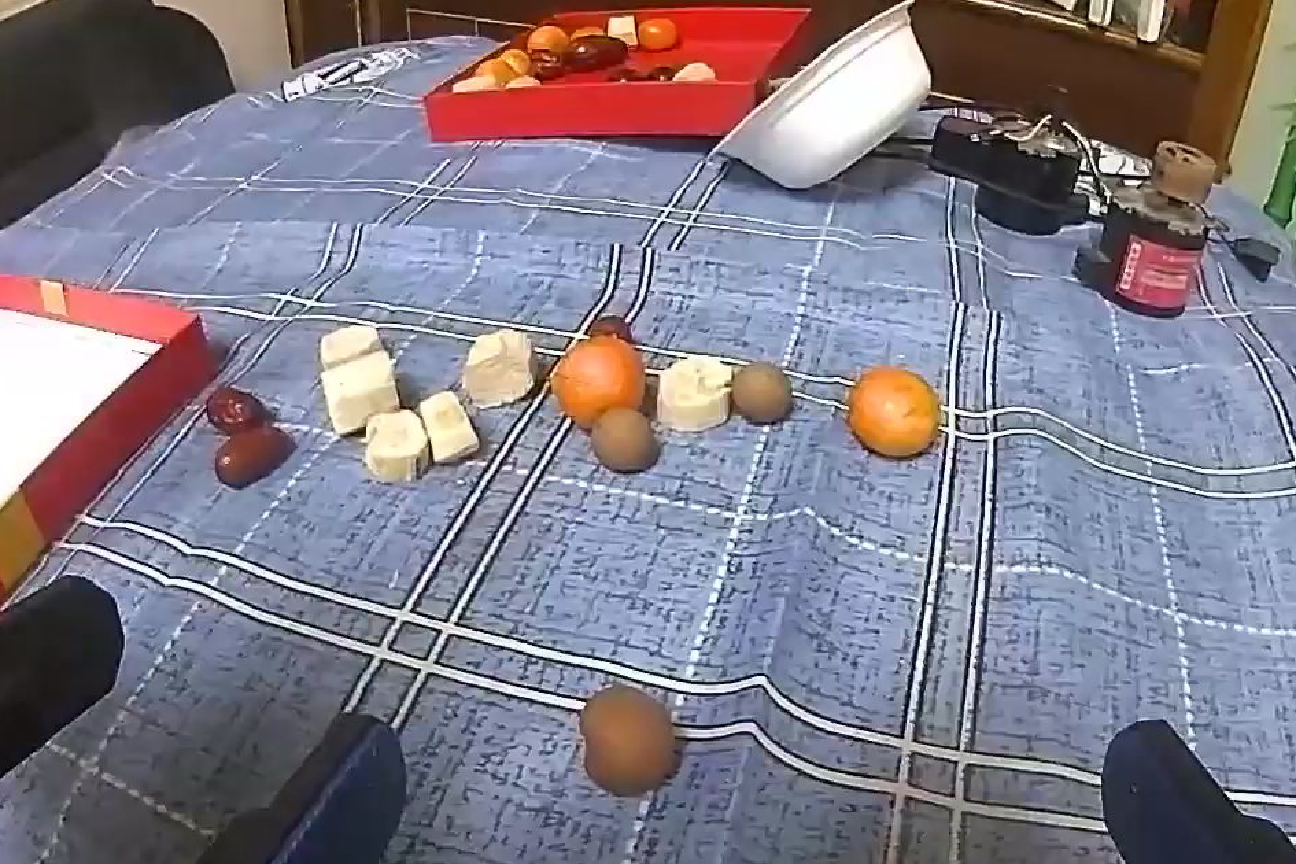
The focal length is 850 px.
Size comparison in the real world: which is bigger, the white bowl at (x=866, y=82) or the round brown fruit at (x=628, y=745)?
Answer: The white bowl
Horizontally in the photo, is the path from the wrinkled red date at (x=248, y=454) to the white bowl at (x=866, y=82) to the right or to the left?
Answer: Right
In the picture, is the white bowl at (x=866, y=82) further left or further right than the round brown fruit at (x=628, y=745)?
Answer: Right
